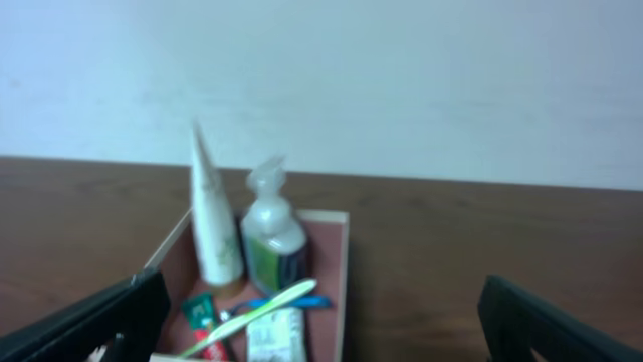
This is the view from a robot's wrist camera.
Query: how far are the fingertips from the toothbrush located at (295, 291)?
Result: 25.4 cm
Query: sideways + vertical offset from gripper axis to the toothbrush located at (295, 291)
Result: left: 2.4 cm, down: 17.2 cm
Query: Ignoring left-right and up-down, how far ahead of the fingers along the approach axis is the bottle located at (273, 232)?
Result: 19.8 cm
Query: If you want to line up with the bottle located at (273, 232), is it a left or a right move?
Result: left
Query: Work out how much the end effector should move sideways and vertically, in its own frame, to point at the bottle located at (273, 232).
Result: left: 4.5 cm, down: 11.0 cm
